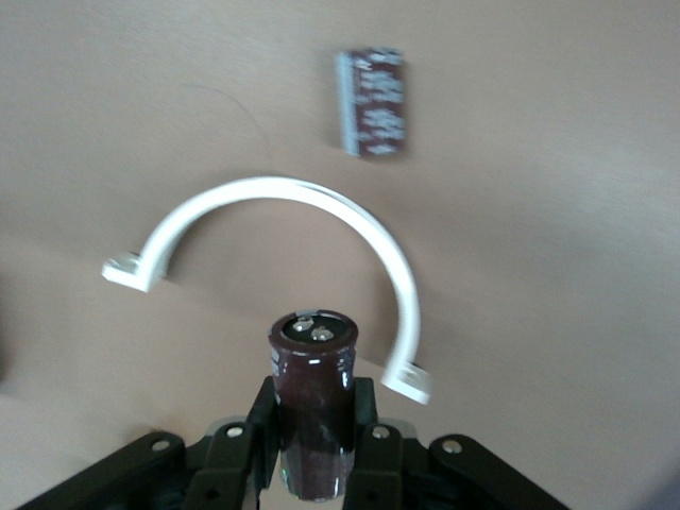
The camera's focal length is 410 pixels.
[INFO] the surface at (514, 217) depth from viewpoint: 0.227 meters.
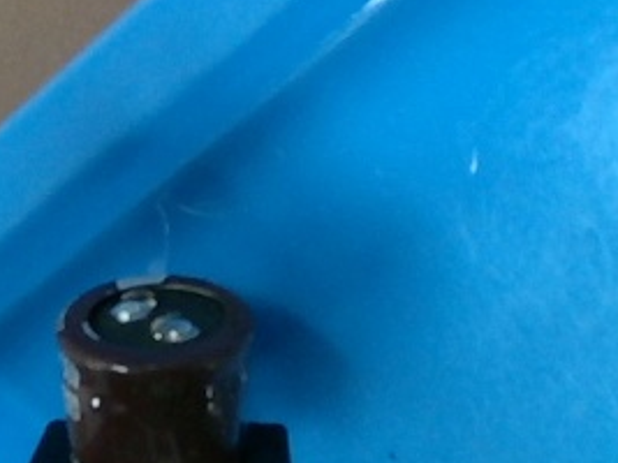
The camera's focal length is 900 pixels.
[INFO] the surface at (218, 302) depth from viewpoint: 0.142 meters.
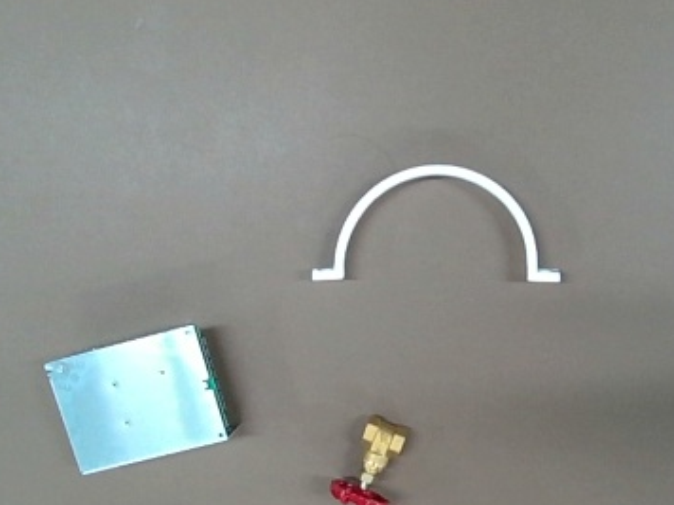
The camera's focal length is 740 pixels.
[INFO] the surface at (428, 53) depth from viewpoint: 0.594 meters.
